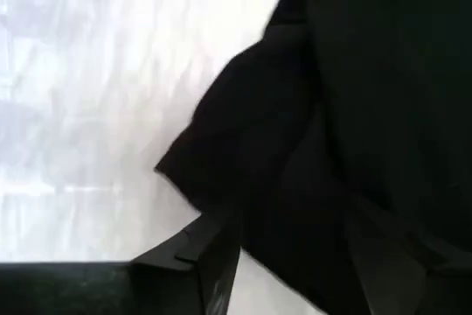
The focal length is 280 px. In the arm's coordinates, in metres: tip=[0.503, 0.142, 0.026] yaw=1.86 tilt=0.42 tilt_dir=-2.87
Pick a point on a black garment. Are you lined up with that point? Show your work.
Black garment: pixel (378, 105)
Going straight down, the gripper lands at: (286, 201)
Error right in the image ≈ 0.042 m
Error up in the image ≈ 0.045 m
Image right, in the arm's axes = (cos(yaw), sin(yaw)) = (cos(1.86), sin(1.86)) = (-0.285, 0.958)
Image up, in the arm's axes = (-sin(yaw), cos(yaw)) = (-0.958, -0.285)
Move = error right · image right + error up · image up = 0.042 · (-0.285, 0.958) + 0.045 · (-0.958, -0.285) = (-0.055, 0.027) m
Goal = tip + move = (0.503, 0.142) + (-0.055, 0.027) = (0.448, 0.169) m
Distance to move = √((-0.055)² + 0.027²) = 0.061 m
Lined up (within 0.02 m)? 0.061 ≥ 0.02, so no
